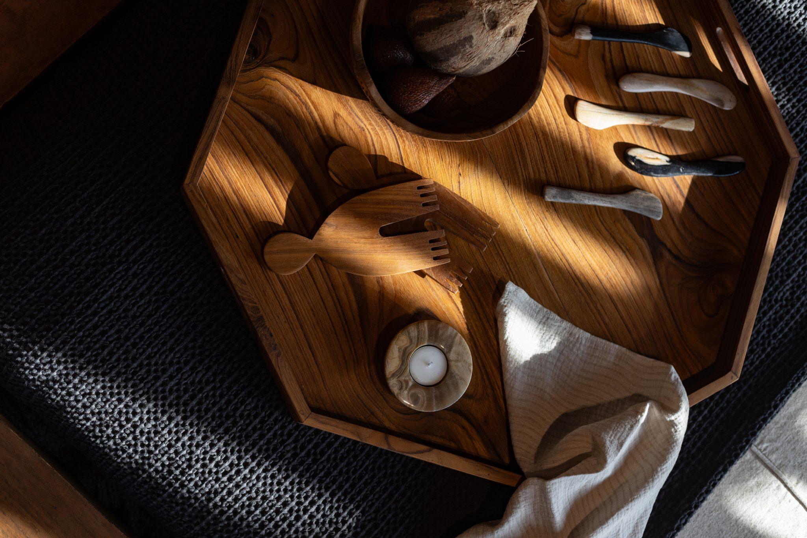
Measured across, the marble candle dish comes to 8.9 centimeters.
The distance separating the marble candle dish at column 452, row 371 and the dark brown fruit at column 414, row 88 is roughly 27.3 centimeters.
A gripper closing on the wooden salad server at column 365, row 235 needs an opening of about 8.0 centimeters.
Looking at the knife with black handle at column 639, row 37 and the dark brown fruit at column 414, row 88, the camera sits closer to the dark brown fruit.
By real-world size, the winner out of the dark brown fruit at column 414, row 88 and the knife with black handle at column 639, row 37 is the knife with black handle.
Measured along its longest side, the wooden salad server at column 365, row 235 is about 17.6 centimeters.
